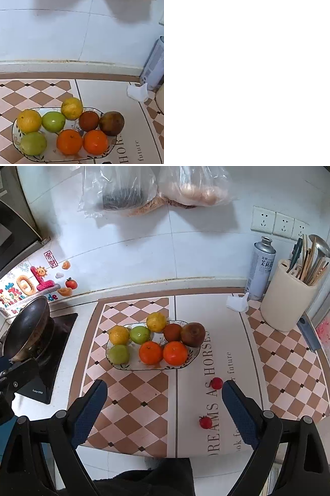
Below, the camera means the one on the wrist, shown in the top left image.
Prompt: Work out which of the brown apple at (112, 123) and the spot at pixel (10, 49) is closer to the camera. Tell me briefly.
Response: Pretty sure it's the brown apple at (112, 123).

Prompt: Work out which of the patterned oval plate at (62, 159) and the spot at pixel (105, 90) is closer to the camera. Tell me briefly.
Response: Pretty sure it's the patterned oval plate at (62, 159).

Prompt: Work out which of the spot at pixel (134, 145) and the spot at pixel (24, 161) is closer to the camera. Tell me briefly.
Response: Pretty sure it's the spot at pixel (24, 161).

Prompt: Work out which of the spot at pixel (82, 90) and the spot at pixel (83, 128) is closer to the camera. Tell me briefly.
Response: Pretty sure it's the spot at pixel (83, 128).

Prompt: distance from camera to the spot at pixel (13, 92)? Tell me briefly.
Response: Depth: 20.9 inches.

